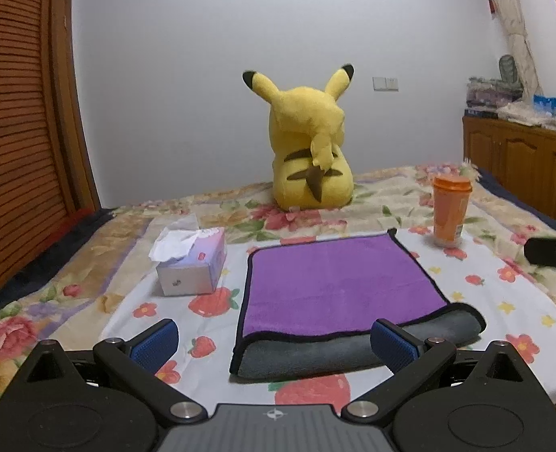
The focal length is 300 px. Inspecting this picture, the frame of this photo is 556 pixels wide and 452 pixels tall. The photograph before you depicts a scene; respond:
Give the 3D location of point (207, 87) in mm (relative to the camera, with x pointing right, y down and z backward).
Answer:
(-415, -838, -1626)

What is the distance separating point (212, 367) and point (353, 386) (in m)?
0.16

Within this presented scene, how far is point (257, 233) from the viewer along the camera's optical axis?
734 millimetres

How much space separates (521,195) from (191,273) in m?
1.72

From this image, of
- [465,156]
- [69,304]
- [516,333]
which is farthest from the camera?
[465,156]

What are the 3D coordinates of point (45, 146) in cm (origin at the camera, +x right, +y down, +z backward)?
(-72.1, -26.9, -70.4)

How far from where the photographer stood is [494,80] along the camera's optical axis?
131.7 centimetres

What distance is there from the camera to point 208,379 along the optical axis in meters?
0.29

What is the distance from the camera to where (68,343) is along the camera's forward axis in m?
0.36

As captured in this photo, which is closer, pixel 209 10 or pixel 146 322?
pixel 146 322

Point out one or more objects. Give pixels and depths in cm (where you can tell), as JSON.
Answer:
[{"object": "yellow plush toy", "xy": [309, 150], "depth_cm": 79.8}, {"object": "wooden wardrobe", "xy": [5, 155]}, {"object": "tissue box", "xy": [193, 263], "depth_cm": 44.6}, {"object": "cabinet", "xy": [534, 167]}, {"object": "orange cup", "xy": [451, 211], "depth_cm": 49.1}, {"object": "purple towel", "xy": [337, 279], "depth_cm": 45.9}]

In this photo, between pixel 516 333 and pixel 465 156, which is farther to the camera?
pixel 465 156

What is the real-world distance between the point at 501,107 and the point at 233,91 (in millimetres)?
1626

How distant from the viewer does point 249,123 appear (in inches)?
67.83

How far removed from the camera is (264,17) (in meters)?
1.48

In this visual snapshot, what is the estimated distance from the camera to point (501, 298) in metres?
0.35

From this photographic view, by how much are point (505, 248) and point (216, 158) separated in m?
1.61

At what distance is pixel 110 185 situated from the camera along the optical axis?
1804 millimetres
